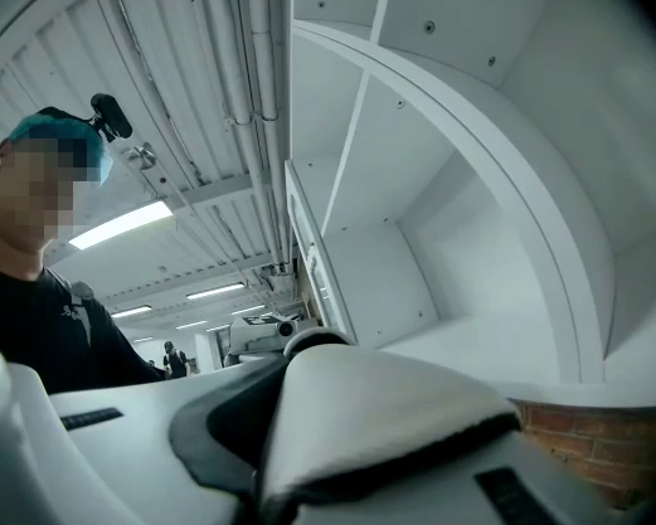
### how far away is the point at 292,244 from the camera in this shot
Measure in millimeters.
It's about 2676 mm away.

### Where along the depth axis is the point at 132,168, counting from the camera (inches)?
Close to 40.1 in.

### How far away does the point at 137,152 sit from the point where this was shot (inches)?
About 27.9 in from the camera.

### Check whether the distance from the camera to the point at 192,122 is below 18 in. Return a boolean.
False

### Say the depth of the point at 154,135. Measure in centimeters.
Somewhere near 93.1 cm.

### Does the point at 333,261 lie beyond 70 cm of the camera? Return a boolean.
False

